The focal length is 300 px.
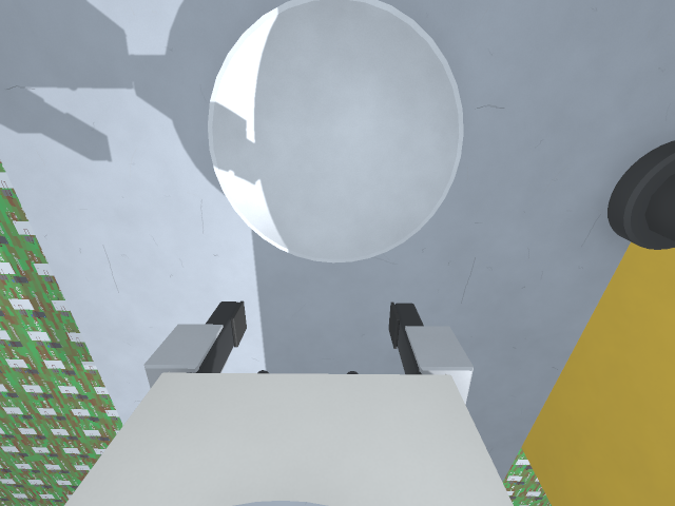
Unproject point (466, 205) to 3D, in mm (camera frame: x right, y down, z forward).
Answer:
(112, -42, 264)

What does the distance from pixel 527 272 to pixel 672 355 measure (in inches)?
14.76

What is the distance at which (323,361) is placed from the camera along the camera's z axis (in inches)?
13.81

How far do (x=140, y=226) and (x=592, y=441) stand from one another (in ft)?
2.724

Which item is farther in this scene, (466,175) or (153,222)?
(153,222)

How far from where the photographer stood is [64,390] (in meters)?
1.429

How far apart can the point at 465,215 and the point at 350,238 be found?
0.346ft

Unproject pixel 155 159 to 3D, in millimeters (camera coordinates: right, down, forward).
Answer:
(-148, -76, 247)

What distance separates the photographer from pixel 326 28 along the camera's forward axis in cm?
18.8

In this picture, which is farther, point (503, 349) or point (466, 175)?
point (503, 349)

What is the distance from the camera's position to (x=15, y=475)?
5.813 ft

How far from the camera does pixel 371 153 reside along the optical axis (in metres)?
0.240

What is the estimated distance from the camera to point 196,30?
207 mm

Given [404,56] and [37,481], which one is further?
[37,481]

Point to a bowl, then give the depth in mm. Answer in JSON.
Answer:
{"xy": [335, 128], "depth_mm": 232}

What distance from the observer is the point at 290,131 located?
0.764 ft

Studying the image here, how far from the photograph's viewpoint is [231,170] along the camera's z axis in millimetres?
222

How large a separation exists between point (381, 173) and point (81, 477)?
8.409 ft
